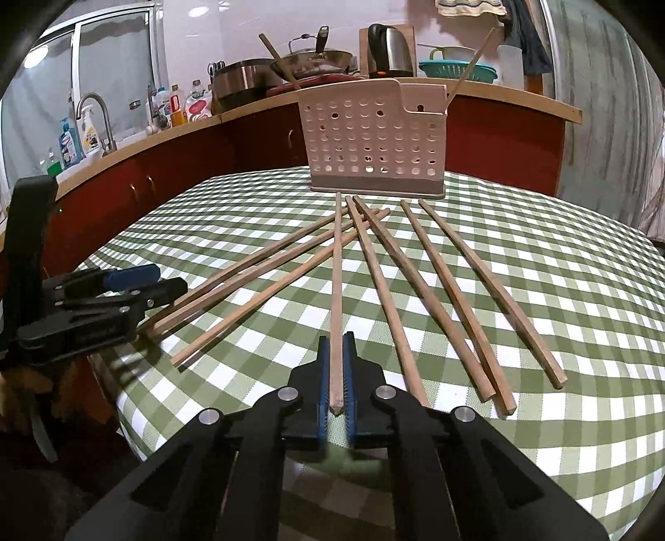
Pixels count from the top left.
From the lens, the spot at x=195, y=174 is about 74.9 centimeters away.
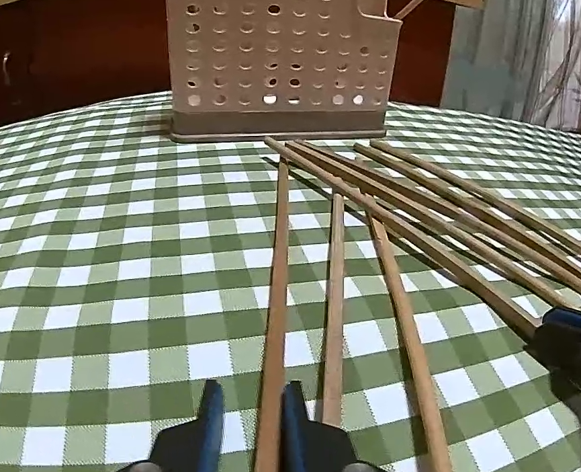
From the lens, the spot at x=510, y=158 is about 36.4 centimeters away.
